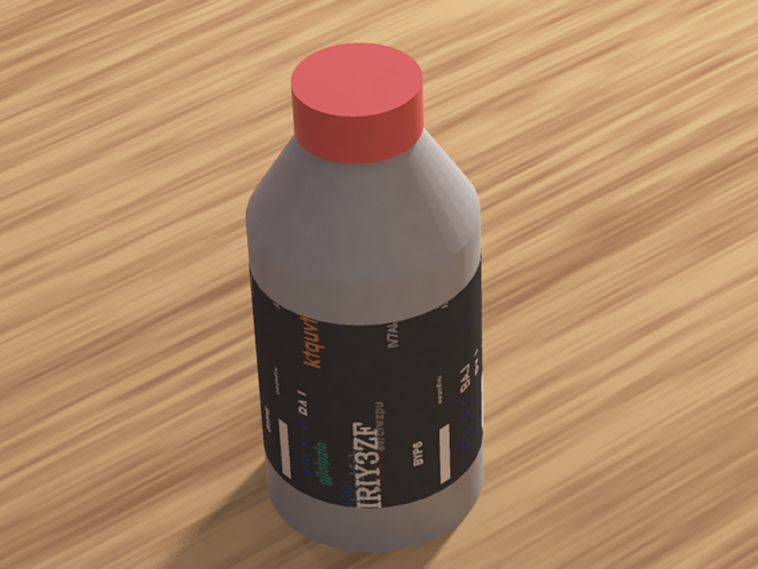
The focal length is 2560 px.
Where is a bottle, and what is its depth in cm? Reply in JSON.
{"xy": [367, 310], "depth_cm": 58.6}
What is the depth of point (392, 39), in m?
0.82
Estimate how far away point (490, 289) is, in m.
0.71
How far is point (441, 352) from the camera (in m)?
0.60
